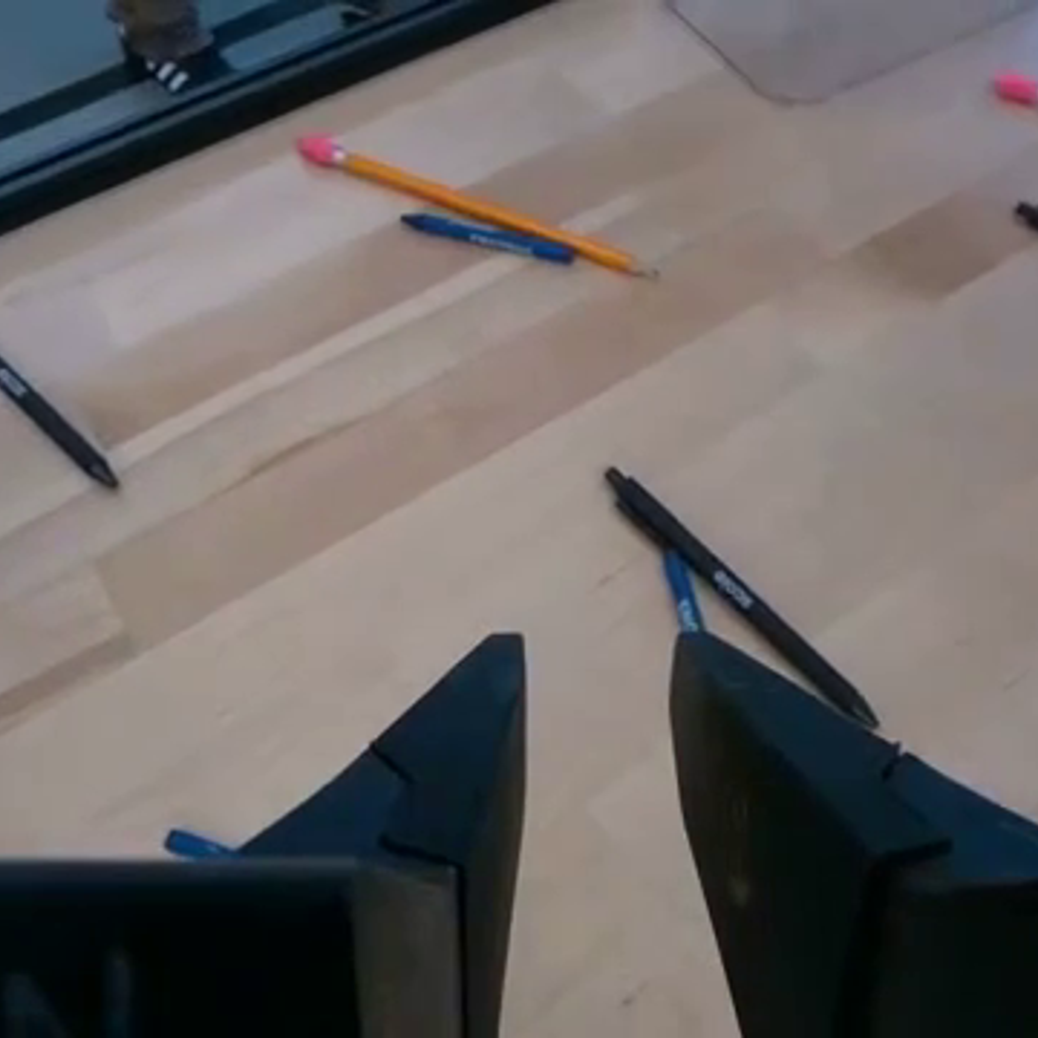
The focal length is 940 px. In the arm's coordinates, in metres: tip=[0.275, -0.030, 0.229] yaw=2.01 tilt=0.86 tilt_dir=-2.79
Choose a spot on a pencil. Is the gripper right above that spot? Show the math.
Pencil: pixel (560, 240)
Going straight down, the gripper lands at: (470, 926)
Error right in the picture: about 0.039 m
Error up in the picture: about 0.312 m
Picture right, in the arm's axes = (cos(yaw), sin(yaw)) = (cos(2.01), sin(2.01)) = (-0.425, 0.905)
Picture up, in the arm's axes = (-sin(yaw), cos(yaw)) = (-0.905, -0.425)
Move = error right * picture right + error up * picture up = 0.039 * (-0.425, 0.905) + 0.312 * (-0.905, -0.425) = (-0.299, -0.097) m
New position = tip + move = (0.275, -0.030) + (-0.299, -0.097) = (-0.024, -0.127) m
Distance to move = sqrt((-0.299)^2 + (-0.097)^2) = 0.314 m
Lined up (within 0.02 m)? 0.314 >= 0.02, so no
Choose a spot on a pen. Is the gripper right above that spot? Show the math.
Pen: pixel (681, 589)
Going straight down, the gripper lands at: (470, 926)
Error right in the picture: about 0.082 m
Error up in the picture: about 0.125 m
Picture right, in the arm's axes = (cos(yaw), sin(yaw)) = (cos(2.01), sin(2.01)) = (-0.425, 0.905)
Picture up, in the arm's axes = (-sin(yaw), cos(yaw)) = (-0.905, -0.425)
Move = error right * picture right + error up * picture up = 0.082 * (-0.425, 0.905) + 0.125 * (-0.905, -0.425) = (-0.148, 0.021) m
New position = tip + move = (0.275, -0.030) + (-0.148, 0.021) = (0.127, -0.009) m
Distance to move = sqrt((-0.148)^2 + 0.021^2) = 0.149 m
Lined up (within 0.02 m)? 0.149 >= 0.02, so no
